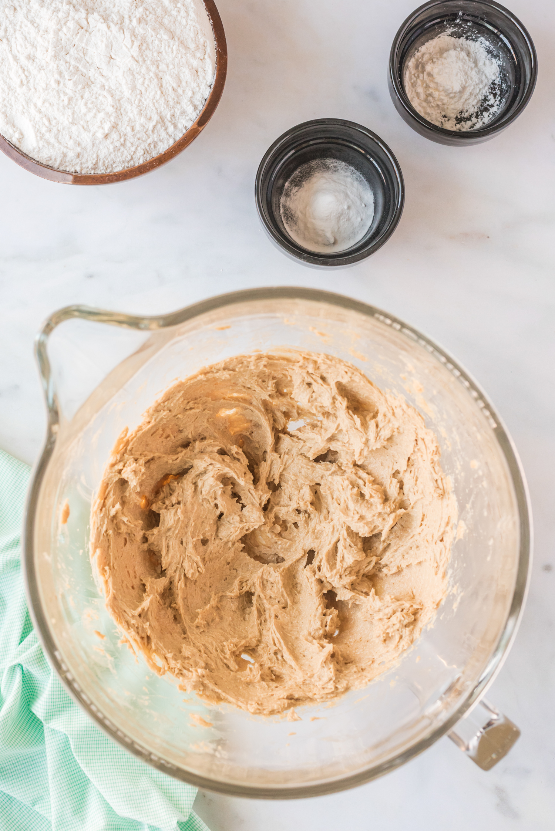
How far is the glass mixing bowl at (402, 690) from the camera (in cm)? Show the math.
Endpoints: (22, 540), (531, 540)
True size ~ 22.5 cm
Size in pixels = 531 - 22 = 509 px
Focal length ~ 1190 px
Distance = focal length * true size / size in pixels = 1190 * 22.5 / 509 = 52.6 cm
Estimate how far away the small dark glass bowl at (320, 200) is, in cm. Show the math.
Endpoints: (254, 191), (404, 191)
True size ~ 7.3 cm
Size in pixels = 404 - 254 = 150 px
Distance = focal length * true size / size in pixels = 1190 * 7.3 / 150 = 57.9 cm
